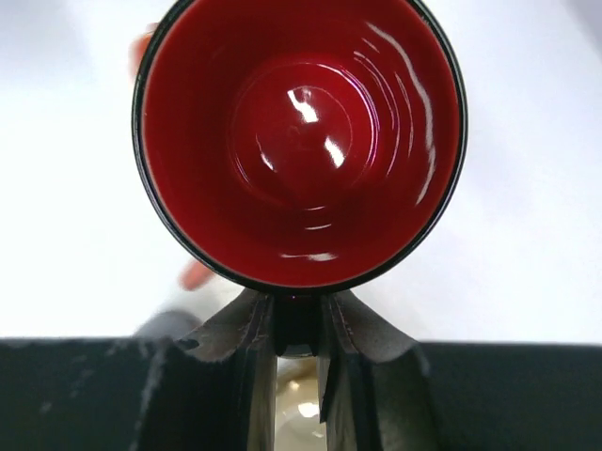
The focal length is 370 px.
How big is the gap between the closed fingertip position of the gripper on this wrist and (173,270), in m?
0.242

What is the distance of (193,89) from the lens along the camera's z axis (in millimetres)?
106

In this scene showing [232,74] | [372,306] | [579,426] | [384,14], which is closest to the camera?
[579,426]

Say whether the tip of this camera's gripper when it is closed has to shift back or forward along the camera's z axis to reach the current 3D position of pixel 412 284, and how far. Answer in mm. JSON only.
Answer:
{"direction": "forward", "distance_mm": 217}

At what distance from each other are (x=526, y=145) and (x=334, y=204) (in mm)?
343

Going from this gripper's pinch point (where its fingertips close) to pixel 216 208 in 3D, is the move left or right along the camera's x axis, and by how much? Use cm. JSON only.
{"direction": "left", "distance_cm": 2.6}

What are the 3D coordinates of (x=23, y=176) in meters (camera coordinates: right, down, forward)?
(-0.273, -0.053, 0.356)

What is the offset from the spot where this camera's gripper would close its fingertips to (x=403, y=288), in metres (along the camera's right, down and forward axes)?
(0.103, 0.041, 0.217)

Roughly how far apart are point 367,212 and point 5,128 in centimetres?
40.1

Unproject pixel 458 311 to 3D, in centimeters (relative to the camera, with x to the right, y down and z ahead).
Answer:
(15.7, 8.1, 36.7)

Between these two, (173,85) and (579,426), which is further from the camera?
(173,85)

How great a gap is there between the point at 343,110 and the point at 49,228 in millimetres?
345

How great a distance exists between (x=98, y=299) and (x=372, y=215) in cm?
32.2

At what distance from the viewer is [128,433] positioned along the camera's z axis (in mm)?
29

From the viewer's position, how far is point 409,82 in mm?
109

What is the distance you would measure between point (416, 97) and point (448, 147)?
19mm

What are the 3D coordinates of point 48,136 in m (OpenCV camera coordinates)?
(-0.251, -0.093, 0.360)

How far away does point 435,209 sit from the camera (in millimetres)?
104

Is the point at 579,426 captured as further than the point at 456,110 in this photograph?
No

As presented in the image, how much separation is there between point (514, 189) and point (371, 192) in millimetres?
317

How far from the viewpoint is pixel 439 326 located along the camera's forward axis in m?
0.365

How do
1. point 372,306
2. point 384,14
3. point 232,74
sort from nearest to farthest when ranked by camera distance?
point 384,14 → point 232,74 → point 372,306

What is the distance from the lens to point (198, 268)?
0.293 m

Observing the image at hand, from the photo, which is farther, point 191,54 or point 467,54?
point 467,54

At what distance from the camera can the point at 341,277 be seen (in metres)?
0.106

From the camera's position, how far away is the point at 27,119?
1.181 ft

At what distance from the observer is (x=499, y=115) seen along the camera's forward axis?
38.6 cm
